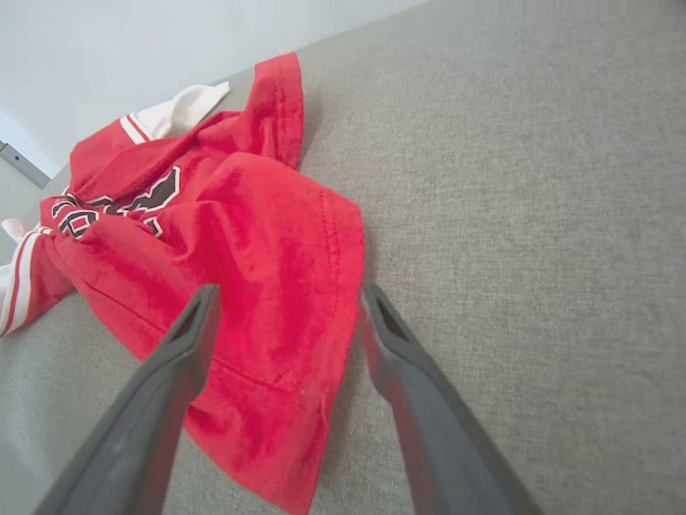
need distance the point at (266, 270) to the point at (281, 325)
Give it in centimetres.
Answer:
The distance is about 2.8 cm.
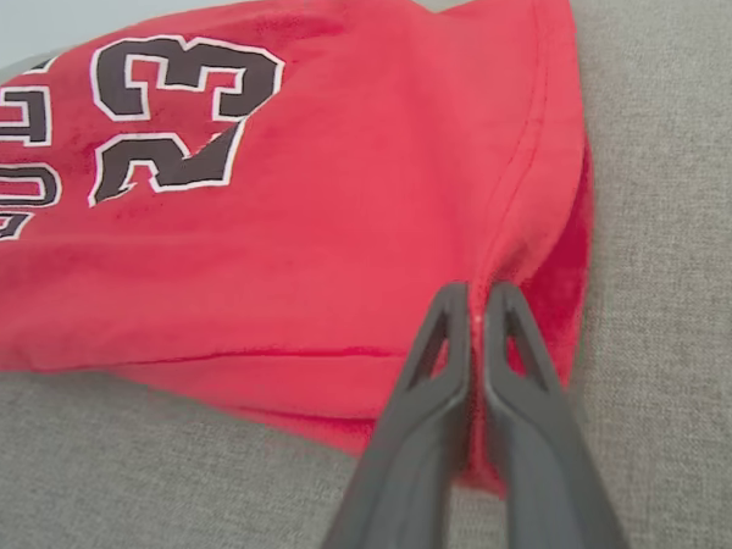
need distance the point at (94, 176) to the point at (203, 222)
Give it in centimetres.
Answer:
The distance is about 8.2 cm.
